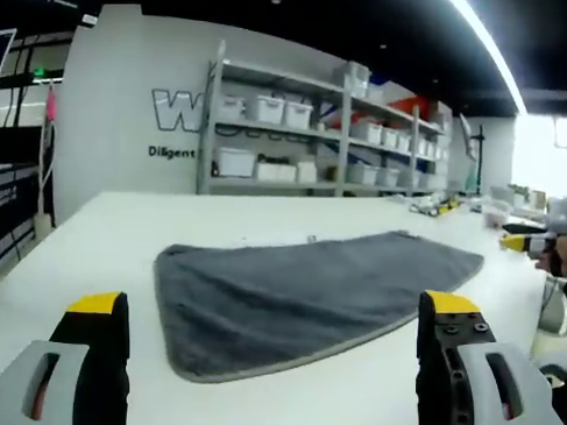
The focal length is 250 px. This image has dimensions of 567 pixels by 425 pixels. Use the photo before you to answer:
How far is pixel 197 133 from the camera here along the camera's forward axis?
2.49 metres

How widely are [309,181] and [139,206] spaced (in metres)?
2.27

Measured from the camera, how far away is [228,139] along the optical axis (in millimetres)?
2658

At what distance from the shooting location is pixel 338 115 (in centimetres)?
319.5

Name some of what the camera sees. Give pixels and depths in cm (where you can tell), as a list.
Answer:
- white table (278, 422)
- towel (302, 288): 38.7 cm
- table stand metal shelves (290, 130): 230.5 cm

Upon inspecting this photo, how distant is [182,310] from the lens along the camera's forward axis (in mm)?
281

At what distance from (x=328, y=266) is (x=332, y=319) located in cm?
18.0

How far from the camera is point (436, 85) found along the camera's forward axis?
355.9 centimetres

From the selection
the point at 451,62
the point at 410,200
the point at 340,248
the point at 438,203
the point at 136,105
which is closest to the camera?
the point at 340,248

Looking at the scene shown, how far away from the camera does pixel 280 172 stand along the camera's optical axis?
2.69 metres

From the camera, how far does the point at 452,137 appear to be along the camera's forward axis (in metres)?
4.58

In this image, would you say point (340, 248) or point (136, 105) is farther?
point (136, 105)

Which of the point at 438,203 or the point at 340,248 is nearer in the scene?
the point at 340,248

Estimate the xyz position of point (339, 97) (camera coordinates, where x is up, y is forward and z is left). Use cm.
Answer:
(140.6, 276.2, -70.8)

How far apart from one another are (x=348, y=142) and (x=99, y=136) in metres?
2.85

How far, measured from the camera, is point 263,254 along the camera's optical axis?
1.677 feet

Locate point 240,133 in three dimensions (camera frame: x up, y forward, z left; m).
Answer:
(0.905, 2.702, 0.493)

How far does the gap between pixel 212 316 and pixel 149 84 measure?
271.8 cm
